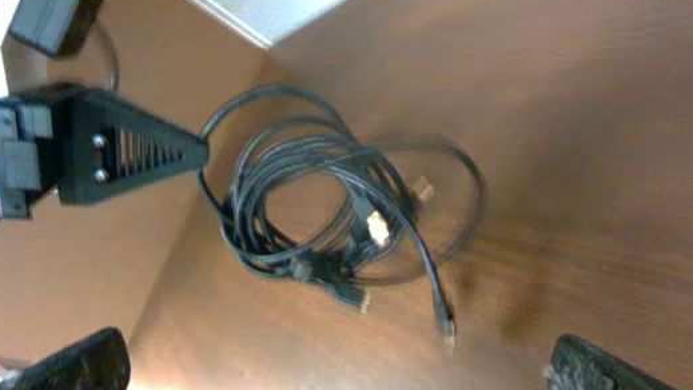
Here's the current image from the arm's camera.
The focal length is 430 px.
> distance camera pixel (92, 325)
A rough figure will do.
883 millimetres
> Tell which is farther away: pixel (79, 160) or pixel (445, 56).
Pixel (445, 56)
> For pixel (91, 147) and pixel (429, 110), whose distance to the camera is larger?
Pixel (429, 110)
> Which is the more distant of pixel (96, 319) and pixel (208, 298)?
Pixel (96, 319)
> Report the point-to-point distance between pixel (445, 56) and pixel (91, 147). A rough figure will do.
330 millimetres
